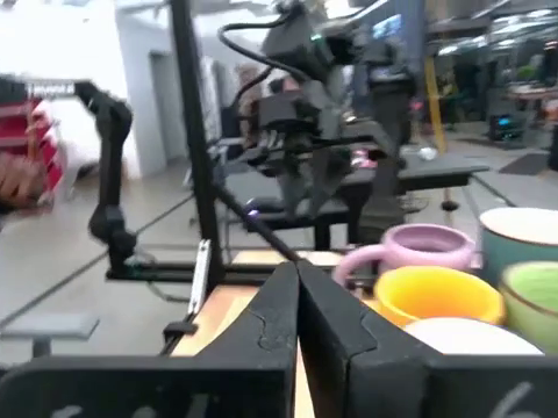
closer one (the spot at pixel (77,166), the spot at pixel (471,134)): the spot at pixel (77,166)
the spot at pixel (492,37) distance from viewpoint: 17.7 ft
distance camera to the spot at pixel (441,259): 1.1 ft
measured depth of the spot at pixel (521,164): 15.9 ft
depth to the spot at pixel (437,158): 4.0 ft
